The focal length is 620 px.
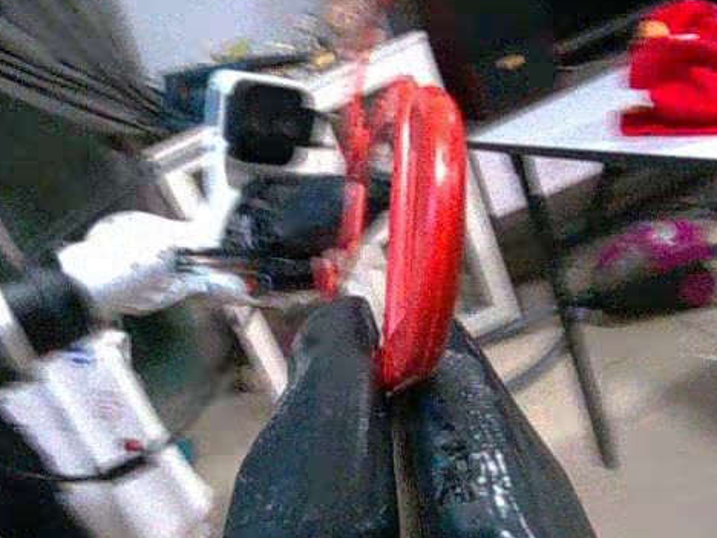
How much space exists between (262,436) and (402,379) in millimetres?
17

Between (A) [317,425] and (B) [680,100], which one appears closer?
(A) [317,425]

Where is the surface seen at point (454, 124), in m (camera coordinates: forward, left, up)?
(0.066, -0.010, 0.015)

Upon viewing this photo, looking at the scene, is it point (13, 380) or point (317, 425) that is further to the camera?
point (13, 380)

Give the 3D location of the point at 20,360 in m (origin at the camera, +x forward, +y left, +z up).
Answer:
(0.342, 0.192, -0.052)

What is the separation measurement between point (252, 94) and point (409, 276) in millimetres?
276

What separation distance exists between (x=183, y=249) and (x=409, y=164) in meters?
0.317

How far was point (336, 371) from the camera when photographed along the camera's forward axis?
7.1 cm

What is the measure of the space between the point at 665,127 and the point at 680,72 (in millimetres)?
62

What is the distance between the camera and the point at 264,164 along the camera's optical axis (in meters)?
0.335

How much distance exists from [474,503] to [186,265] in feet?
1.067

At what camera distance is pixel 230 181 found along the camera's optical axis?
0.331 m

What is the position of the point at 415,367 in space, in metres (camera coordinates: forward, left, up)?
(0.069, -0.006, -0.011)

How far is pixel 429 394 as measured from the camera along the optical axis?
0.070 meters

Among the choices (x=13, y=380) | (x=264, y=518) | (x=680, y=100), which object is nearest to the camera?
(x=264, y=518)

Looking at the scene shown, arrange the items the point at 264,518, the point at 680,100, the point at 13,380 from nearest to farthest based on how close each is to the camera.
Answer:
1. the point at 264,518
2. the point at 13,380
3. the point at 680,100

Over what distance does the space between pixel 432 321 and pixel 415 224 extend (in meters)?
0.010

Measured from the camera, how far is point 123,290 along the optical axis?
1.187 feet

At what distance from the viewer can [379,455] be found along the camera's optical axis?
6.2cm

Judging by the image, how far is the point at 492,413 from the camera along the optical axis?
6.6cm

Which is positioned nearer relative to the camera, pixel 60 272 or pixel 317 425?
pixel 317 425

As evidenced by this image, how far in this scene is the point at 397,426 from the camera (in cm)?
7.1

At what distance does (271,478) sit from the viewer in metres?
0.061
